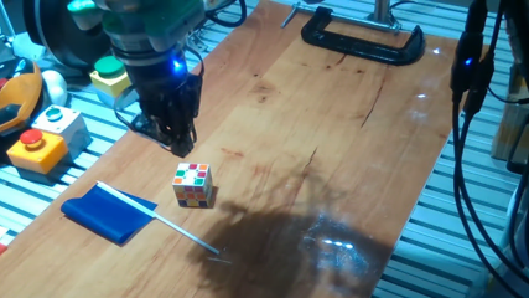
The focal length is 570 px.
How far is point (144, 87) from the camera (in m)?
0.712
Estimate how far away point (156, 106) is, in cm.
74.1
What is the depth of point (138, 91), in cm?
72.4
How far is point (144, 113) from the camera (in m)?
0.741
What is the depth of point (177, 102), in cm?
77.4
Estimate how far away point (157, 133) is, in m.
0.759
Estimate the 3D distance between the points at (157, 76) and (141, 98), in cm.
4.6
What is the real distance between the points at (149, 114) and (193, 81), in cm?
9.3
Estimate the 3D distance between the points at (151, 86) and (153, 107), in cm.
3.5
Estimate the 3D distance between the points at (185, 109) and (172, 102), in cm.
3.4
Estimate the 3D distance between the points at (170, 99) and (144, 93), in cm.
4.6
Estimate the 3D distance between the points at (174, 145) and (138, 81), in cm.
12.3
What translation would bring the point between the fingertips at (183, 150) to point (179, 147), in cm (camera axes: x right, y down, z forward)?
-0.3, -0.2, -2.4
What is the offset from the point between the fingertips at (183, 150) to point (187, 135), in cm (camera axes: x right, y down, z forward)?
1.0, -1.9, -2.2
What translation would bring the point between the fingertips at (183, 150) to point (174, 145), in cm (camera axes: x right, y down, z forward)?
-0.8, -0.3, -3.3
